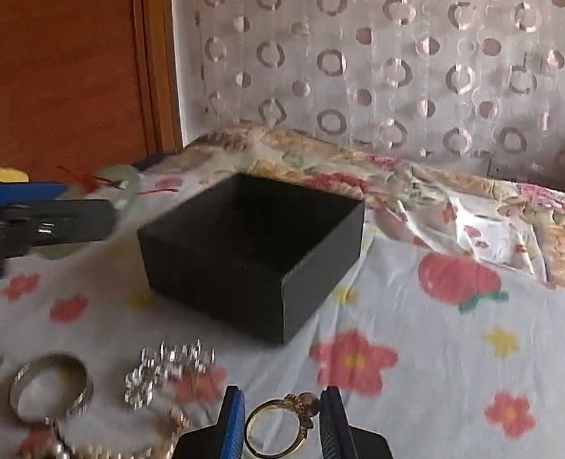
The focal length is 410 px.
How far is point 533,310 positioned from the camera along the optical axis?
0.929 ft

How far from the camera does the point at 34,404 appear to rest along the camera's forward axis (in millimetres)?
208

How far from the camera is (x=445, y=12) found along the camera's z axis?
5.270 ft

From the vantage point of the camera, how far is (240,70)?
6.912 feet

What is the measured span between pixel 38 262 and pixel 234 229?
0.20 m

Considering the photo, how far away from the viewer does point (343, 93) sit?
1.98m

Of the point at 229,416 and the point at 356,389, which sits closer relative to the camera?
the point at 229,416

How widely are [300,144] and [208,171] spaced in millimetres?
386

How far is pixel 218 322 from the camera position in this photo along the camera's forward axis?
0.28 m

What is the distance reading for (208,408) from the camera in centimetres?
21.2

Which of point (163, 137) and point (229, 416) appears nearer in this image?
point (229, 416)

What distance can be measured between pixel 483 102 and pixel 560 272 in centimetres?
124.6

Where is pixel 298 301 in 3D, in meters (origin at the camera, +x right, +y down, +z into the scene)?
(0.010, 0.045, 0.253)

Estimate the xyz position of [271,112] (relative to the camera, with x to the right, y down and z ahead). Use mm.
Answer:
(-57, -646, 2171)

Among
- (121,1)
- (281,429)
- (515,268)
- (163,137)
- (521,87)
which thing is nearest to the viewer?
(281,429)

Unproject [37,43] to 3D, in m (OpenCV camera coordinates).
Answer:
(-0.611, -0.507, 0.824)

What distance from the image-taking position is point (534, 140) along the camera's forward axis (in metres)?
1.69

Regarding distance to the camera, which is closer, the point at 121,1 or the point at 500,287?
the point at 500,287

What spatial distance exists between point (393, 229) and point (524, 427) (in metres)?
0.74

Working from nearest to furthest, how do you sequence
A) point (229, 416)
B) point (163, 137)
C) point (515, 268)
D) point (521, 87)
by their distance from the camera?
point (229, 416)
point (515, 268)
point (163, 137)
point (521, 87)

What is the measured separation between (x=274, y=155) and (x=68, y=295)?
1046mm

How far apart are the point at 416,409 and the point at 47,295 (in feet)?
1.00

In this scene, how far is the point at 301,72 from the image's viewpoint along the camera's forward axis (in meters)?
2.01
